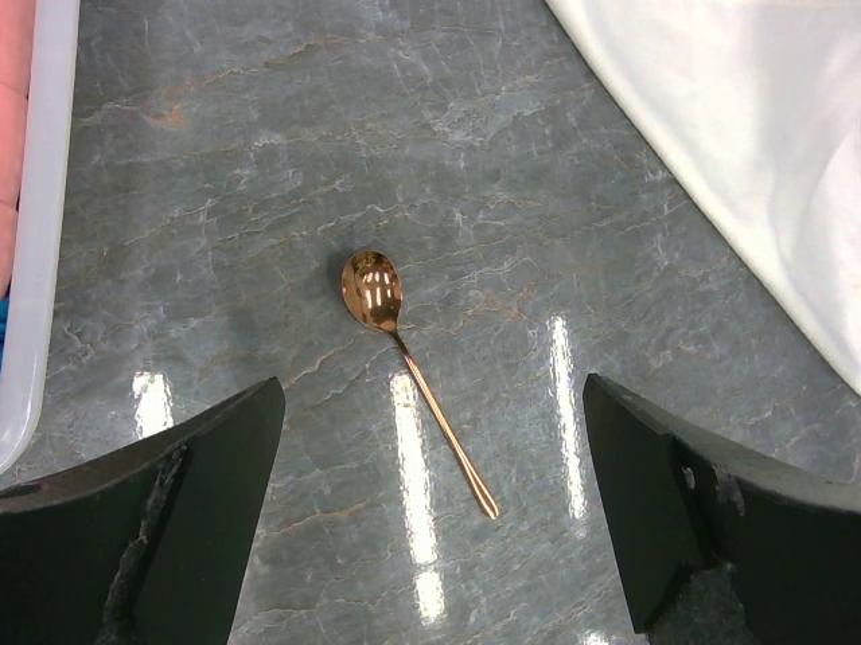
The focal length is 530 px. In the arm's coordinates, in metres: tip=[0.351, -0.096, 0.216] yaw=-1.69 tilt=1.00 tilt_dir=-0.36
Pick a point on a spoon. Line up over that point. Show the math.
Spoon: at (369, 278)
Where the gripper would land: (325, 376)
Offset right in the image ~ 0.021 m
Offset up in the image ~ 0.060 m
Image right, in the arm's axes = (cos(yaw), sin(yaw)) = (cos(-1.69), sin(-1.69)) = (-0.119, -0.993)
Image up, in the arm's axes = (-sin(yaw), cos(yaw)) = (0.993, -0.119)
Move = offset right * image right + offset up * image up = 0.021 * (-0.119, -0.993) + 0.060 * (0.993, -0.119) = (0.057, -0.028) m
Goal = tip + move = (0.351, -0.096) + (0.057, -0.028) = (0.408, -0.124) m
Distance to move = sqrt(0.057**2 + (-0.028)**2) = 0.064 m
Lined up before the move (within 0.02 m)? 0.064 >= 0.02, so no
